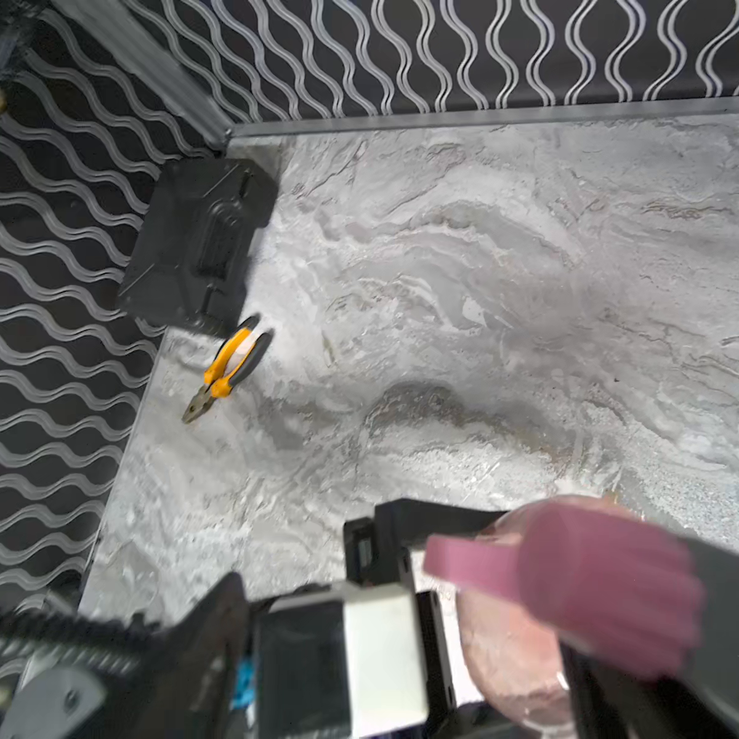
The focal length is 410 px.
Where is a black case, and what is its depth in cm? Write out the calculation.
Pixel: (213, 198)
Edge pixels: (173, 326), (221, 159)
Span in the image = sqrt((221 - 173)**2 + (326 - 159)**2) = 174 px
Actual span ~ 22.9 cm
Depth = focal length * actual span / span in the image = 410 * 22.9 / 174 = 54.0 cm
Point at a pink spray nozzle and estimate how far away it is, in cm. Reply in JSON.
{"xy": [595, 571], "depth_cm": 7.0}
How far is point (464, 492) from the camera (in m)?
0.42
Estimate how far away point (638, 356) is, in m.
0.39
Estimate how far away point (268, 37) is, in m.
0.54
